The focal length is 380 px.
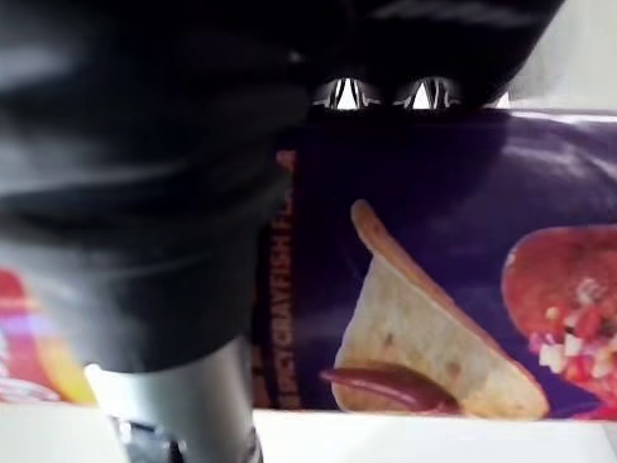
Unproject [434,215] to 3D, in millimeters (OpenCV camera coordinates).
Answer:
(24, -3, 73)

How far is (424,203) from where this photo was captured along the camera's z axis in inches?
2.91

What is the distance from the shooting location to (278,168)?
66 mm

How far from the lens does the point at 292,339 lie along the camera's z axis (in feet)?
0.253

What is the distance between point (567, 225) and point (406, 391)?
45 millimetres

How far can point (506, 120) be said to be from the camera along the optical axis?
77 mm

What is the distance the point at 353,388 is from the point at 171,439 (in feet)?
0.120

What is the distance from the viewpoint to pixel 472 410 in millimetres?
77

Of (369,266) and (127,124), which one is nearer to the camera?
(127,124)

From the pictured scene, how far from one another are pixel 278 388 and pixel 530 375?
5.2cm

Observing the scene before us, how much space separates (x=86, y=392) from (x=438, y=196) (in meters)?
0.086

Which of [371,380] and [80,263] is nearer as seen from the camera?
[80,263]

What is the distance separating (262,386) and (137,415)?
26 millimetres

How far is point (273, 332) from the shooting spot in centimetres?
7.7

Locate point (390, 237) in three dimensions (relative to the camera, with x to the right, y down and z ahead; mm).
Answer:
(16, 1, 74)

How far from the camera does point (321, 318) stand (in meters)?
0.076

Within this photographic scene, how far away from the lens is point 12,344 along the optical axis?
0.079 metres

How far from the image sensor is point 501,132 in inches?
2.98

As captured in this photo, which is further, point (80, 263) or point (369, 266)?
point (369, 266)

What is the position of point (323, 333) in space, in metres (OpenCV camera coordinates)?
(0.003, 0.021, 0.076)
